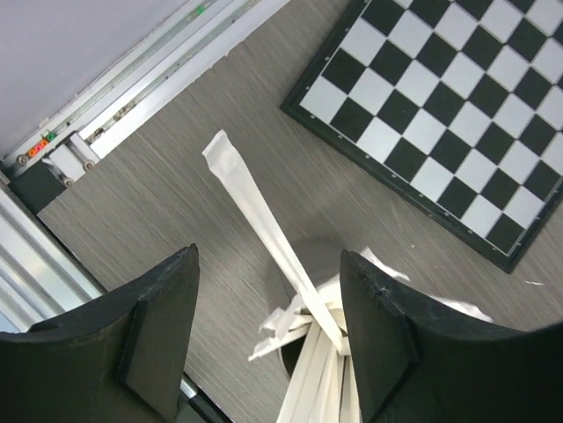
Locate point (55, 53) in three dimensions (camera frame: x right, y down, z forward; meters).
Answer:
(-0.205, -0.144, 0.340)

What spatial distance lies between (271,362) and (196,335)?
90mm

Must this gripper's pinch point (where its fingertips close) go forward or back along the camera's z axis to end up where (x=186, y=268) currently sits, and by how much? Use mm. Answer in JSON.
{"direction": "back", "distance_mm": 25}

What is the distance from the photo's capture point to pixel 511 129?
0.413 meters

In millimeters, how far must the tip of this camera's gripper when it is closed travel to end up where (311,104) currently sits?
274

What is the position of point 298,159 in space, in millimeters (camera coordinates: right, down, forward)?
(18, -56, 412)

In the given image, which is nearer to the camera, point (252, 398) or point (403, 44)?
point (403, 44)

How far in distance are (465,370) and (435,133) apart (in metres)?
0.392

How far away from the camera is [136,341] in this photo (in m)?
0.078

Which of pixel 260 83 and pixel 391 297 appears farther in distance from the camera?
pixel 260 83

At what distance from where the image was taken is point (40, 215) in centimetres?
38.9

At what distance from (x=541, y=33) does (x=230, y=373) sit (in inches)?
19.71

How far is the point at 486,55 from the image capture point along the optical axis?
403 millimetres

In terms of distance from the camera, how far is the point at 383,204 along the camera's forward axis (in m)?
0.427

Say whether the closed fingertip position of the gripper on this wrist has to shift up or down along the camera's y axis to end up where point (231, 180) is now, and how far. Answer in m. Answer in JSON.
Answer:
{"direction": "up", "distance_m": 0.032}

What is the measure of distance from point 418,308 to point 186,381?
0.394 metres

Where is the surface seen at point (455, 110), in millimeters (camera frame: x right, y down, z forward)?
(184, -107, 405)

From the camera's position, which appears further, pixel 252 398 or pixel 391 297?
pixel 252 398

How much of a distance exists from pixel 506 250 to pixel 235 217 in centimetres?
30.3

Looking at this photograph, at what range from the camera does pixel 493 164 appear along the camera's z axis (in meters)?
0.414

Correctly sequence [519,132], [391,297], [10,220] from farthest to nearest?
[519,132] > [10,220] > [391,297]

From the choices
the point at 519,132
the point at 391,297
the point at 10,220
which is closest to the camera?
the point at 391,297

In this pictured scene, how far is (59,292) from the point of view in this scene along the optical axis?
39.5cm

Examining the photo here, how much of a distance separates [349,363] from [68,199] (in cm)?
32.0

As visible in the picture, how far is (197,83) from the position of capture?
39.5 cm

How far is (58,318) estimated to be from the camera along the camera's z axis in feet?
0.266

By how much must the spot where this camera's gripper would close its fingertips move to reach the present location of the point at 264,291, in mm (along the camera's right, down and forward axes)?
(-14, 69, 271)
